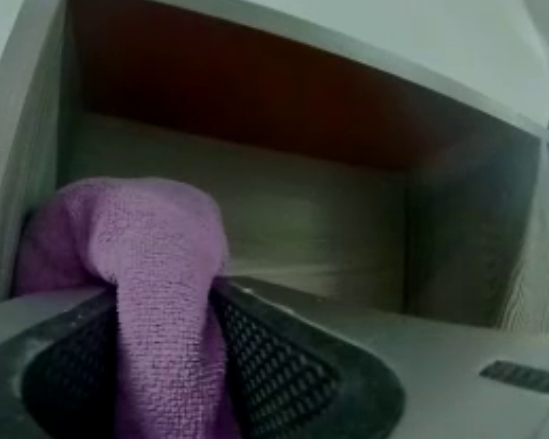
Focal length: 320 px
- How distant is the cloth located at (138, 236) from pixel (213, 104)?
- Approx. 108 millimeters
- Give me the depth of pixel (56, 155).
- Approx. 121 millimeters
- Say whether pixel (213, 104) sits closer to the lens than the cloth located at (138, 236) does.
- No
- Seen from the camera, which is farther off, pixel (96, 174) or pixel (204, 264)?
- Pixel (96, 174)
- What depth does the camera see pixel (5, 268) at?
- Approx. 86 millimeters
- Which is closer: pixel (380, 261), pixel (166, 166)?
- Pixel (166, 166)
